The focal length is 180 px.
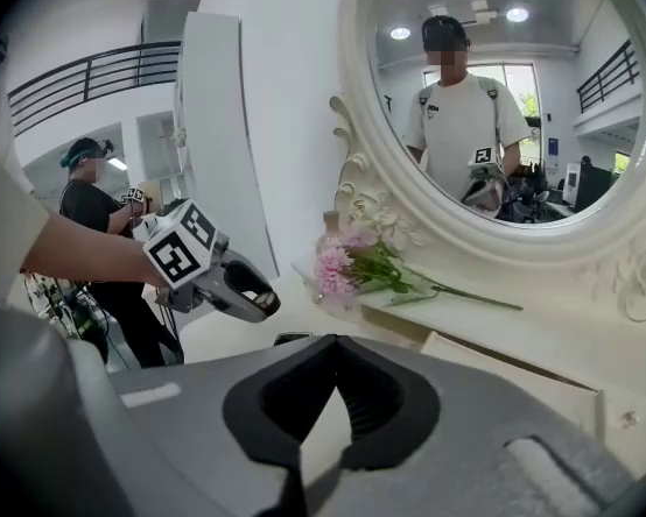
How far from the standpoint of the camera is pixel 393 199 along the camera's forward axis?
0.913 ft

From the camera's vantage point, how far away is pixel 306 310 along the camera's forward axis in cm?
37.3

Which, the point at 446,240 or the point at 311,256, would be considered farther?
the point at 311,256

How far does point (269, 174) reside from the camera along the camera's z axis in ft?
2.06

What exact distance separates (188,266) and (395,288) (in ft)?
0.85

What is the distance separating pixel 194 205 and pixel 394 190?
0.973 ft

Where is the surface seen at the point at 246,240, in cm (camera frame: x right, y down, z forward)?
(-35.8, -8.2, 79.4)

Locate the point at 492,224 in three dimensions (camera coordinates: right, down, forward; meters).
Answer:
(0.237, -0.046, 0.181)

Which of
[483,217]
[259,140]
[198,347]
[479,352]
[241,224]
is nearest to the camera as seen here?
[479,352]

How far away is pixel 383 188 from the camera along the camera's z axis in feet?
0.92

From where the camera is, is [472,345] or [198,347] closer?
[472,345]

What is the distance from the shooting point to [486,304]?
0.595ft

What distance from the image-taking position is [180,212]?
17.7 centimetres

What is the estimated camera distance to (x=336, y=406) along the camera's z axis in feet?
0.65

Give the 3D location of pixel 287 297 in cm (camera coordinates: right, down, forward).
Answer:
(-8.6, 9.4, 41.7)

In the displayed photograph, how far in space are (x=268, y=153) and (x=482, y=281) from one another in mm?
718

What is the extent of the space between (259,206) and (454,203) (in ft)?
2.54

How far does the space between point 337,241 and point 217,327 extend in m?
0.34

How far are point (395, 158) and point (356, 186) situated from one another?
10.3cm

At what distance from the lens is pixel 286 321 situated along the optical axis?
0.35m

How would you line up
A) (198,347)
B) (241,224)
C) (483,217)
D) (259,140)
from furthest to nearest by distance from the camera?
(241,224) > (259,140) > (198,347) > (483,217)

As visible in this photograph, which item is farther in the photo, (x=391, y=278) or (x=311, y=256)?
(x=311, y=256)

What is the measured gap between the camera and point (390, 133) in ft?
0.78
